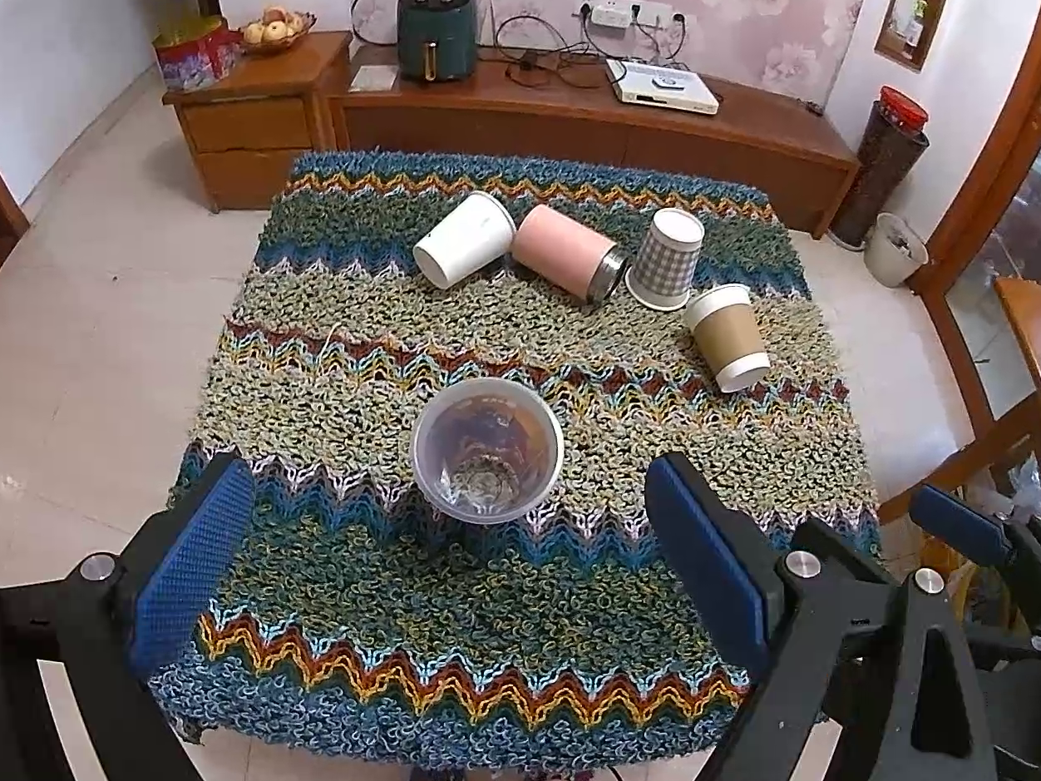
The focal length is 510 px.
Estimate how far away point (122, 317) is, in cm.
133.2
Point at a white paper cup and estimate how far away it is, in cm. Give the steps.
Position in the image: (464, 252)
Edges: (429, 280), (505, 208)
Span in the image = √((505 − 429)² + (280 − 208)²) = 105 px
Physical span ≈ 10.2 cm
Distance from the camera = focal length × physical span ÷ span in the image = 510 × 10.2 ÷ 105 = 49.5 cm
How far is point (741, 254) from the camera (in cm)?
54.6
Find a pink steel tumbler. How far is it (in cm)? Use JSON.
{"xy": [569, 262], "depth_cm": 47.2}
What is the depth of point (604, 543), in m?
0.359
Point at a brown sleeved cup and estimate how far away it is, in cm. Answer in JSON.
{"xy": [727, 337], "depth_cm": 40.9}
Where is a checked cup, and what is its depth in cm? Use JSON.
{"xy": [668, 258], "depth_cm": 45.4}
